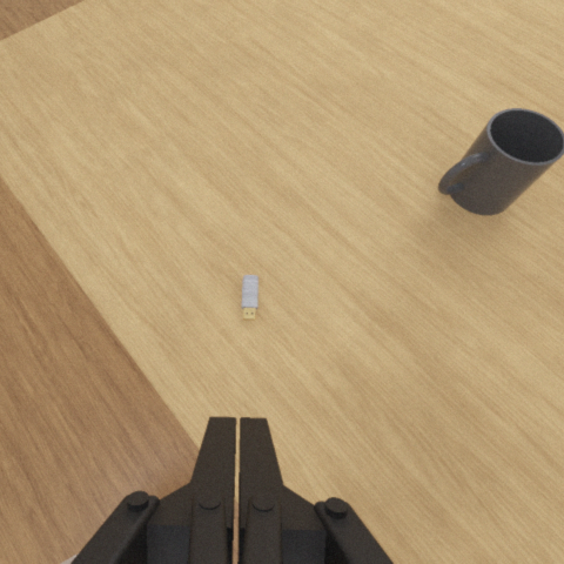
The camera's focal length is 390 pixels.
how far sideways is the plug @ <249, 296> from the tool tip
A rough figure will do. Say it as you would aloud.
One centimetre right.

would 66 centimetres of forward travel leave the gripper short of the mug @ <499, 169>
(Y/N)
N.

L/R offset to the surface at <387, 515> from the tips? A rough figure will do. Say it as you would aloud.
Twelve centimetres right.

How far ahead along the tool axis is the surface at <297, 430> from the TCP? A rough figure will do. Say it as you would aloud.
Twenty-two centimetres.

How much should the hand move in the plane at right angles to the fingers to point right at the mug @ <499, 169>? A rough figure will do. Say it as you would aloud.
Twenty-six centimetres right and twelve centimetres up.

